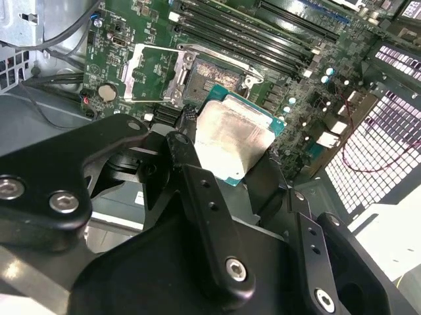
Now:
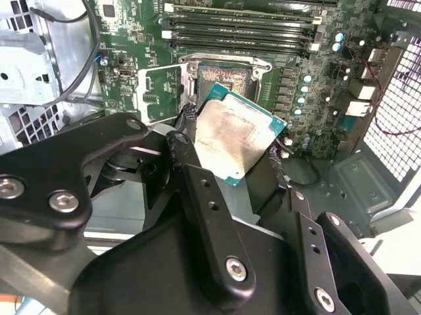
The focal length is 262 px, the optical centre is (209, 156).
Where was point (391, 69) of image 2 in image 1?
[364, 112]
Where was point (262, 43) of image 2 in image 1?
[262, 55]
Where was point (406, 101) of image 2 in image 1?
[371, 144]
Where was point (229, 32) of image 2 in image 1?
[234, 35]
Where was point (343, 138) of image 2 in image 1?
[307, 163]
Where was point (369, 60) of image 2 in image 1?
[348, 100]
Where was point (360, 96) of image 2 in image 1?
[332, 129]
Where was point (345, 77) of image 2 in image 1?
[324, 109]
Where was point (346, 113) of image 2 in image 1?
[317, 141]
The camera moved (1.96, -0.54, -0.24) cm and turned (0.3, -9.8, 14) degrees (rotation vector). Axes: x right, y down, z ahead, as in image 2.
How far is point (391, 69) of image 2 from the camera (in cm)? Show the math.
In image 1: (364, 112)
Lens distortion: small
Without the rotation = (364, 112) rotated by (-0.3, 9.8, -14) degrees = (413, 61)
Parallax in x = 413 - 391 = 22 px
Pixels from centre = 413 - 209 = 204 px
Depth = (focal length * move right - pixels from centre * move ahead) / parallax = (262 * 1.96 - 204 * (-0.24)) / 22 = (513.52 - (-48.96)) / 22 = 562.48 / 22 = 25.6 cm
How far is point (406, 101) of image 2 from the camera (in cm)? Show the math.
In image 1: (371, 144)
Lens distortion: small
Without the rotation = (371, 144) rotated by (-0.3, 9.8, -14) degrees = (431, 94)
Parallax in x = 431 - 406 = 25 px
Pixels from centre = 431 - 209 = 222 px
Depth = (focal length * move right - pixels from centre * move ahead) / parallax = (262 * 1.96 - 222 * (-0.24)) / 25 = (513.52 - (-53.28)) / 25 = 566.8 / 25 = 22.7 cm
